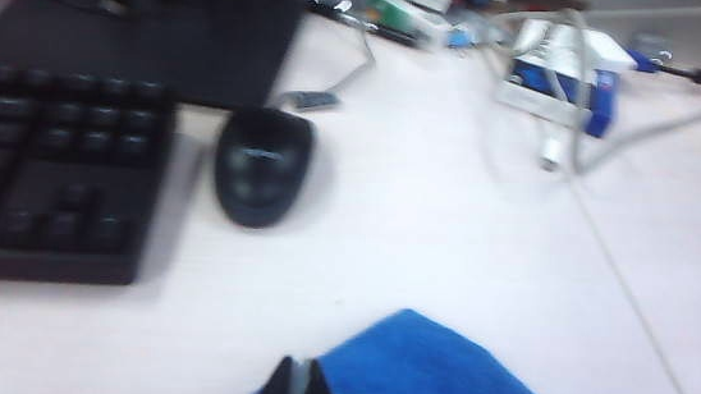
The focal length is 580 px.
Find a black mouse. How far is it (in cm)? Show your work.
Location: (262, 164)
Endpoints: (216, 153), (303, 182)
Size in the image = √((303 - 216)² + (182 - 153)²) = 92 px
Real size ≈ 5.4 cm
Distance from the camera = focal length · real size / size in the image = 580 · 5.4 / 92 = 34.0 cm
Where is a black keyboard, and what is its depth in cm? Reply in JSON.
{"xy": [45, 183], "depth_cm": 30.0}
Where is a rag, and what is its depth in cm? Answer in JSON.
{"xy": [422, 388], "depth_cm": 23.9}
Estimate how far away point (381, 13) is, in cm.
60.8
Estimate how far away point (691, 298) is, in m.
0.359
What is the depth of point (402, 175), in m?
0.408
